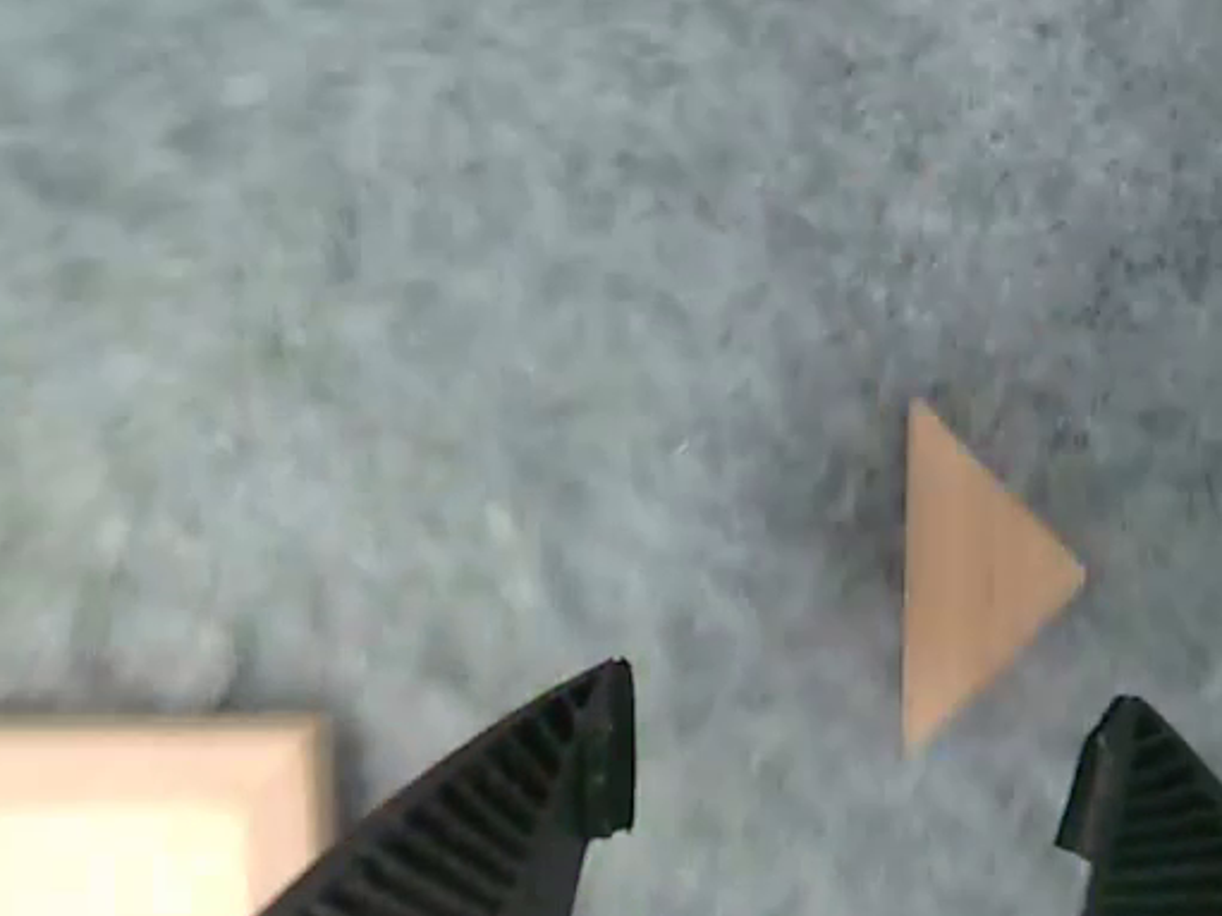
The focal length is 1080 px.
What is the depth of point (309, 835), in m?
0.156
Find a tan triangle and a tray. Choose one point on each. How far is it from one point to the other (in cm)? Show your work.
Tan triangle: pixel (974, 575), depth: about 15.3 cm
Tray: pixel (118, 733), depth: about 15.9 cm
Difference across the image: about 12.5 cm
Depth difference = 15.9 - 15.3 = 0.6 cm
Straight-line distance = sqrt(difference across the image^2 + depth difference^2) = sqrt(12.5^2 + 0.6^2) = 12.5 cm
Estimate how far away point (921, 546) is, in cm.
15.5
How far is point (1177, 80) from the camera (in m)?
0.155
